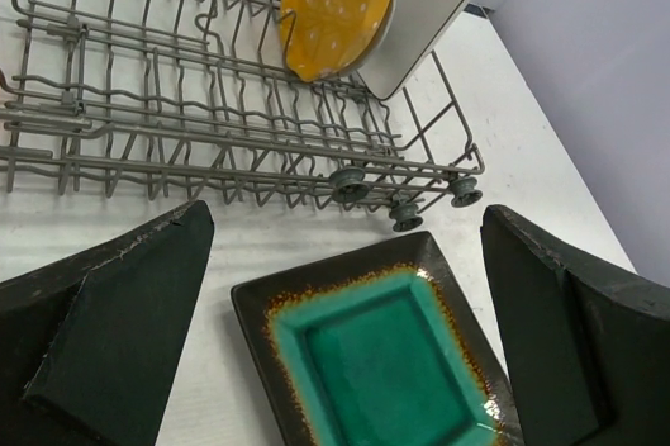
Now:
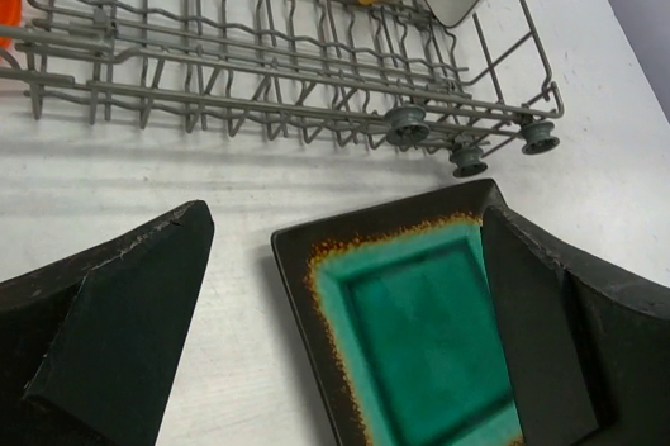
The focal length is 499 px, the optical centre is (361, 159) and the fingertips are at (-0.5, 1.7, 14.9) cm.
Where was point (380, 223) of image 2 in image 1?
[330, 275]
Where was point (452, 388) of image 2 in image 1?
[404, 425]
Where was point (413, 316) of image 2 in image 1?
[364, 360]
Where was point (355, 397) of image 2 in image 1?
[314, 438]
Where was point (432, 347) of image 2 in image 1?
[383, 389]
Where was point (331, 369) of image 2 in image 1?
[291, 412]
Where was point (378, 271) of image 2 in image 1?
[330, 320]
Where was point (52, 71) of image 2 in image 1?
[28, 147]
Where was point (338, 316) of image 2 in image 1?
[295, 362]
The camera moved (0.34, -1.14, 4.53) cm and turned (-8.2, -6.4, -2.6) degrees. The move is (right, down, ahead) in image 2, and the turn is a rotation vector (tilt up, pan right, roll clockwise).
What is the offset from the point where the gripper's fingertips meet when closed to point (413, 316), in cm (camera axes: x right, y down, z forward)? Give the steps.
In image 1: (364, 360)
Lens distortion: small
Corrected for the turn = (364, 360) rotated by (8.2, 6.4, 2.6) degrees = (411, 283)
Disparity in y = 283 - 316 = -33 px
Pixels from centre = 283 - 159 = 124 px
Depth = (focal length · move down - pixels from centre · move ahead) / disparity = (499 · (-1.14) - 124 · 4.53) / (-33) = (-568.86 - 561.72) / (-33) = -1130.58 / (-33) = 34.3 cm
Right of the camera = (x - centre x) · depth / focal length = (413 - 361) · 34.3 / 499 = 3.6 cm
Down from the camera = (y - centre y) · depth / focal length = (316 - 159) · 34.3 / 499 = 10.8 cm
Offset = (right, down, depth) - fingertips = (3.6, 10.8, 34.3) - (-0.5, 1.7, 14.9) = (4.1, 9.1, 19.4) cm
If I closed now, would that point be between the fingertips? no
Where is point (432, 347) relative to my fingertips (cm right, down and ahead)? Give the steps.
In image 1: (383, 389)
Lens distortion: small
Corrected for the turn = (383, 389) rotated by (8.2, 6.4, 2.6) degrees = (428, 311)
Disparity in y = 311 - 347 = -36 px
Pixels from centre = 311 - 159 = 152 px
Depth = (focal length · move down - pixels from centre · move ahead) / disparity = (499 · (-1.14) - 152 · 4.53) / (-36) = (-568.86 - 688.56) / (-36) = -1257.42 / (-36) = 34.9 cm
Right of the camera = (x - centre x) · depth / focal length = (432 - 361) · 34.9 / 499 = 5.0 cm
Down from the camera = (y - centre y) · depth / focal length = (347 - 159) · 34.9 / 499 = 13.1 cm
Offset = (right, down, depth) - fingertips = (5.0, 13.1, 34.9) - (-0.5, 1.7, 14.9) = (5.5, 11.4, 20.0) cm
If I closed now, would that point be between the fingertips? no
